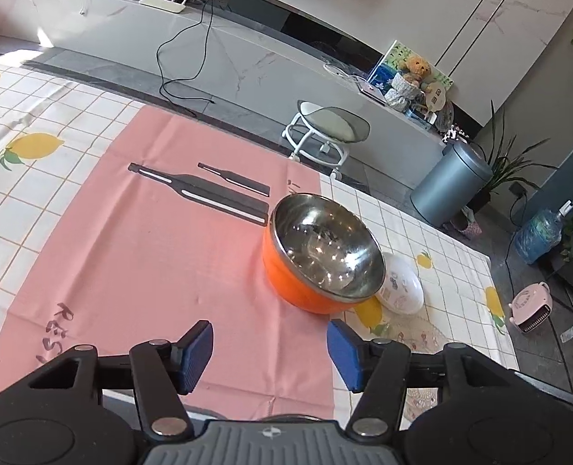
Q: What is the depth value of the surface at [363, 76]? Give it in inches. Digits only.
A: 61.8
Q: Note to self: check how much farther the surface at [228, 25] is from the camera than the surface at [72, 360]. Give it in inches. Digits only.
A: 46.6
Q: Compared with the surface at [124, 174], is the surface at [280, 259] closer to the camera? Answer yes or no.
A: yes
Q: the depth at the surface at [42, 132]? Give it in inches. Digits only.
A: 12.6
Q: Along the viewing direction, how far away is the surface at [141, 211]? Give it in inches. Digits only.
A: 12.7
Q: Measure how far the surface at [124, 174] and the surface at [363, 76] are from each other. Give it in inches. Digits only.
A: 60.3
